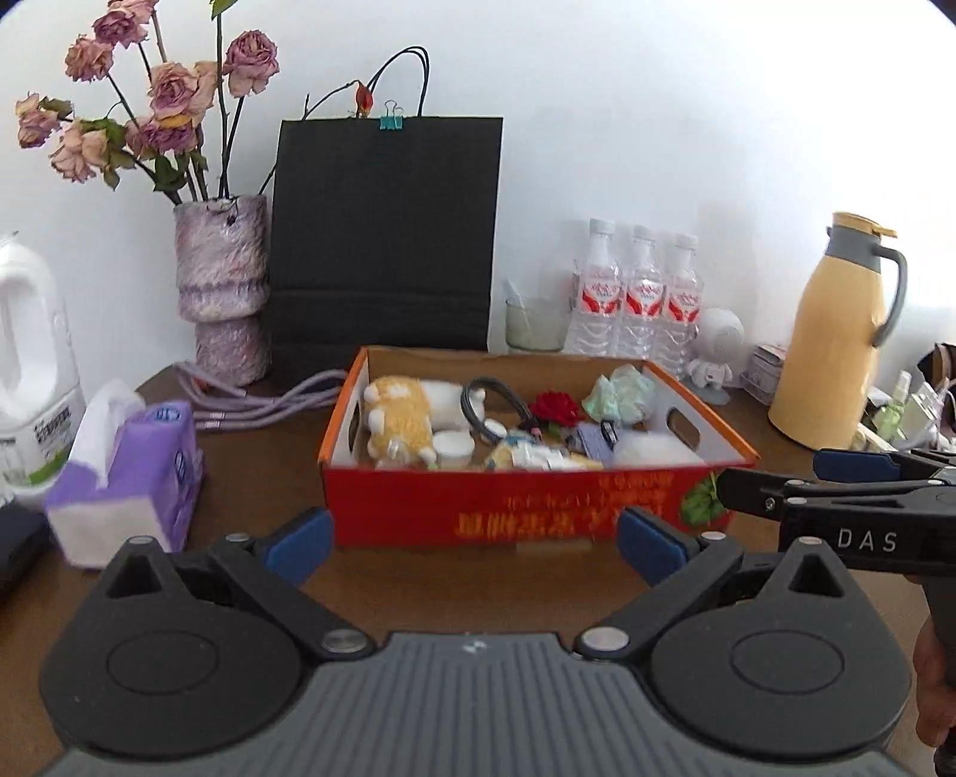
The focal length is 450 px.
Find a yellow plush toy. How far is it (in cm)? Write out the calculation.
Pixel: (396, 403)
Endpoints: (367, 424), (429, 419)
Apparent size = sqrt((429 - 367)**2 + (424 - 419)**2) = 62 px
True size ~ 5.5 cm
Depth = focal length * true size / apparent size = 450 * 5.5 / 62 = 39.9 cm
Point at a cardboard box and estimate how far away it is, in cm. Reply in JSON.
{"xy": [376, 505], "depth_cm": 27.6}
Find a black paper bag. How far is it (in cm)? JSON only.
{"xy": [383, 219], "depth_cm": 44.2}
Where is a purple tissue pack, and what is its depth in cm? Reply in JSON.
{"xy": [150, 492], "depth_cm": 21.8}
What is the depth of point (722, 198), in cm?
53.8
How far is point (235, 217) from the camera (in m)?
0.421
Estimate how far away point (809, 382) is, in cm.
46.1
